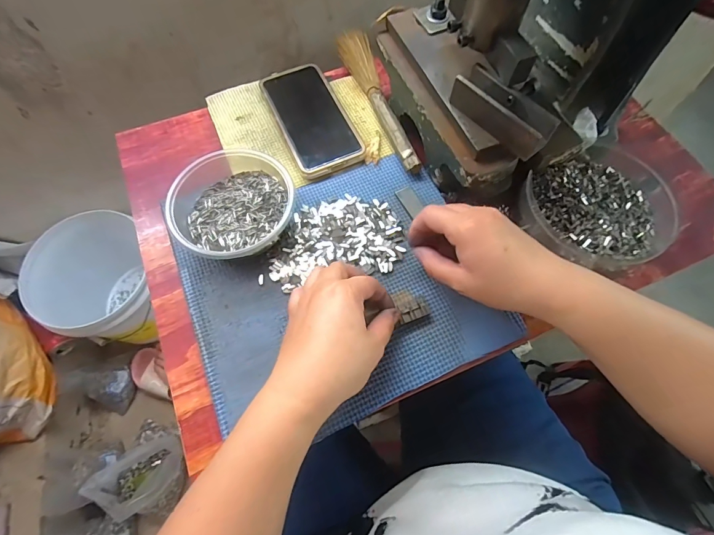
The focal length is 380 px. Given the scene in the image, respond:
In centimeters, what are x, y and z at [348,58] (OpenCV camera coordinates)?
(-1.1, -26.4, 46.9)

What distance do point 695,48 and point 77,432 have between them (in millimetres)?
1480

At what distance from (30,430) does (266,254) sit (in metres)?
0.78

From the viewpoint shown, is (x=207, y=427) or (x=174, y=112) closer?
(x=207, y=427)

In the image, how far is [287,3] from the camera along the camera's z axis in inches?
21.10

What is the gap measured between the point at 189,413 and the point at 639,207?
0.47 metres

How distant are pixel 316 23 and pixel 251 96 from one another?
0.697ft

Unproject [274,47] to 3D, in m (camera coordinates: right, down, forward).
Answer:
(-0.131, -0.348, 0.591)

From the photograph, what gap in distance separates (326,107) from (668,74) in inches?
28.15

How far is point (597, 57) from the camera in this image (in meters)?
0.33

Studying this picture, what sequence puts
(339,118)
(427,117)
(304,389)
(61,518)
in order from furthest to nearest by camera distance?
1. (61,518)
2. (339,118)
3. (427,117)
4. (304,389)

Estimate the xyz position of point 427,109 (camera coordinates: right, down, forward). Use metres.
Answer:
(0.068, -0.152, 0.359)

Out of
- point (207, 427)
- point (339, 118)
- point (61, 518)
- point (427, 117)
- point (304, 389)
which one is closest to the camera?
point (304, 389)

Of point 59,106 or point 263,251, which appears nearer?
point 263,251

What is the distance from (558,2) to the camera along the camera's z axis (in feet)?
1.13

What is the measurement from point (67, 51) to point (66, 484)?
807 mm

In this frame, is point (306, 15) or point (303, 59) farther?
point (303, 59)

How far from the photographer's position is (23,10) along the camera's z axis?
47.2cm

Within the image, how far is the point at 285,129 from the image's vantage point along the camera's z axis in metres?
0.42

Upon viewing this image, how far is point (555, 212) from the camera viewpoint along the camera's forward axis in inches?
14.73

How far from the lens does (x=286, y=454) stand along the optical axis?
8.86 inches

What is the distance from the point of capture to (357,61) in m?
0.46

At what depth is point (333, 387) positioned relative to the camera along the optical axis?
0.24m
